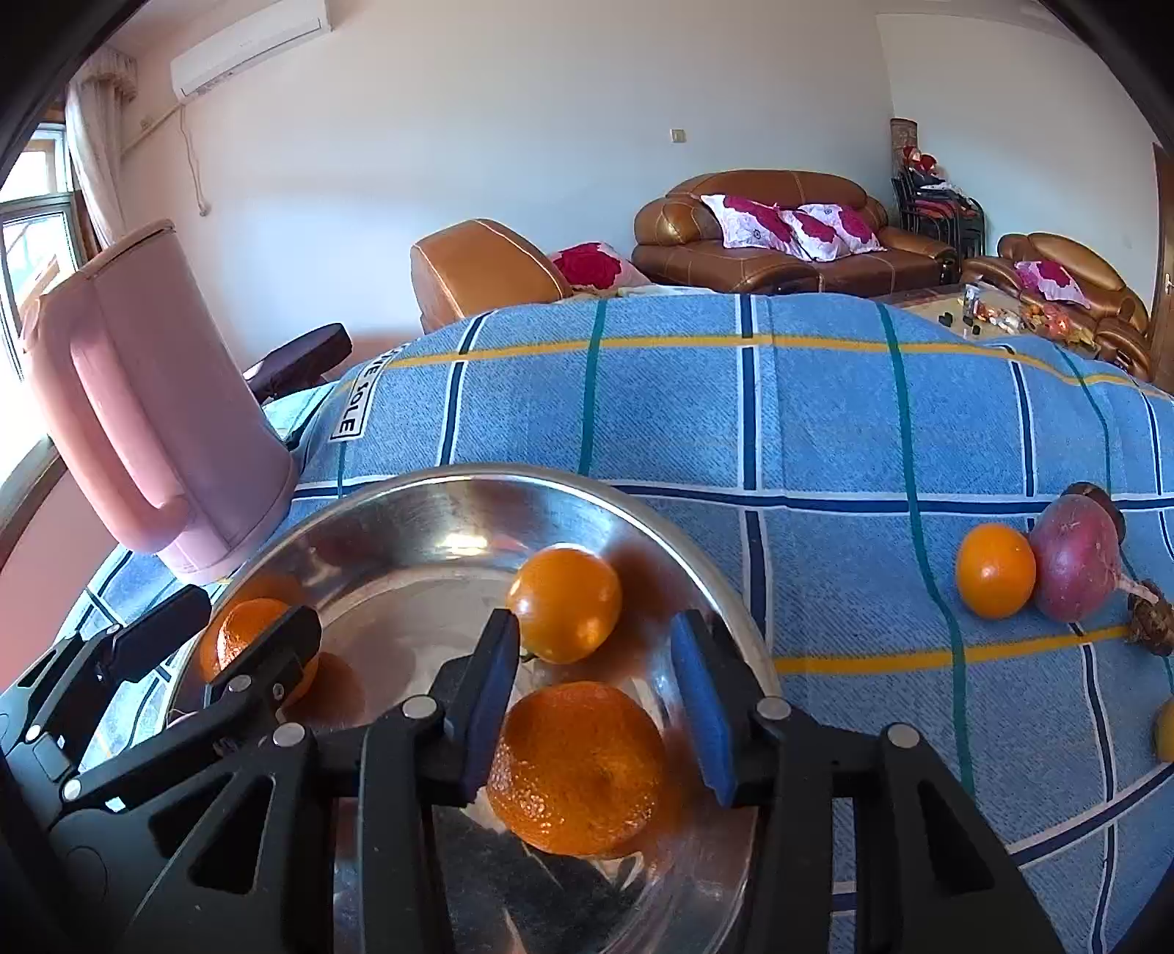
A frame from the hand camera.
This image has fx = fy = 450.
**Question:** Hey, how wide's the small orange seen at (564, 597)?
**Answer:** I'd estimate 3.5cm.

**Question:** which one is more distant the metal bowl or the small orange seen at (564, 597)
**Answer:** The metal bowl, I'd say.

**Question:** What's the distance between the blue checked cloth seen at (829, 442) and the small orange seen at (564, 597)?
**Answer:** Somewhere around 13.9cm.

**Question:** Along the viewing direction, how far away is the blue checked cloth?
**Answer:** Depth: 18.5cm.

